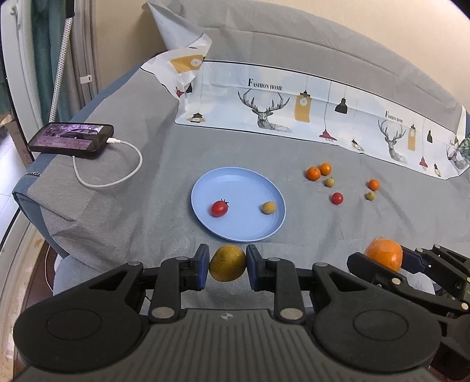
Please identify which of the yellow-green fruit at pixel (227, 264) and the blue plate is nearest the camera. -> The yellow-green fruit
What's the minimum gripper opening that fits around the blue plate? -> About 195 millimetres
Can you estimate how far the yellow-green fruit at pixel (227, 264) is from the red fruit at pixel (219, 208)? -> About 287 millimetres
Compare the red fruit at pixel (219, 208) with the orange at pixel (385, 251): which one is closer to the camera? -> The orange
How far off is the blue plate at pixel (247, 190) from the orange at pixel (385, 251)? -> About 361 millimetres
